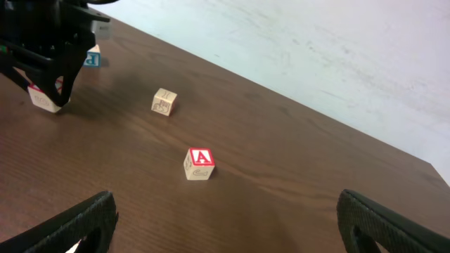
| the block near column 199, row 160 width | 1.7 in |
